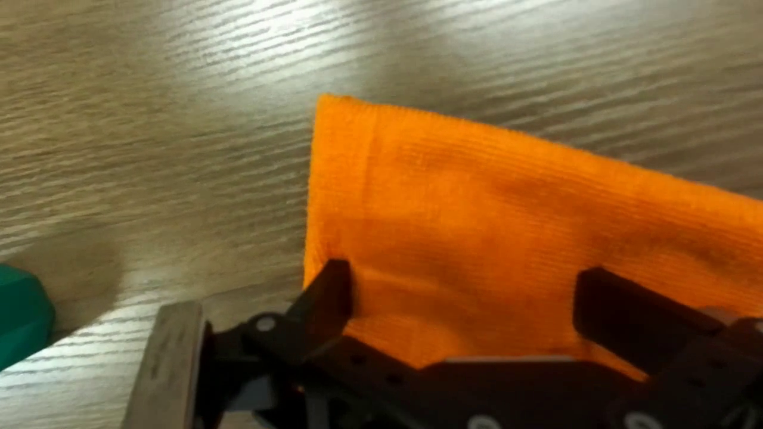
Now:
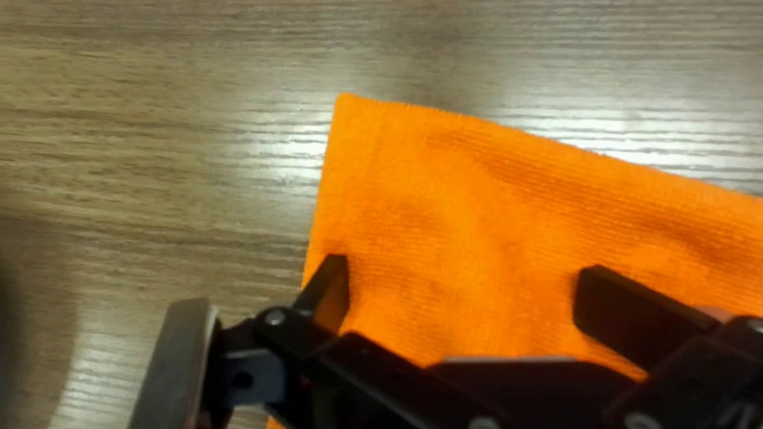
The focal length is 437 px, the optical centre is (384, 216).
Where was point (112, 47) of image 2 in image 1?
out of view
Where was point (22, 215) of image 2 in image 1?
out of view
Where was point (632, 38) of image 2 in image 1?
out of view
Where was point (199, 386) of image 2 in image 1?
on the gripper
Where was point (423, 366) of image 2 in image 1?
on the gripper
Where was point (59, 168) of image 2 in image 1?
out of view
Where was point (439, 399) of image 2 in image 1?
on the gripper
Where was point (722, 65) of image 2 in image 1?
out of view
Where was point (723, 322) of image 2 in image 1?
on the gripper
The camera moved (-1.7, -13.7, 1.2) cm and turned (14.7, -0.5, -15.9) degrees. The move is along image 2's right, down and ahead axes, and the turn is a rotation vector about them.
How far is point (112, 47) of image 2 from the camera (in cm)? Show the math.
In image 1: out of view, so can't triangulate
Depth ≈ 19.8 cm
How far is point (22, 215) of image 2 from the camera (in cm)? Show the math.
In image 1: out of view, so can't triangulate
Depth ≈ 19.0 cm
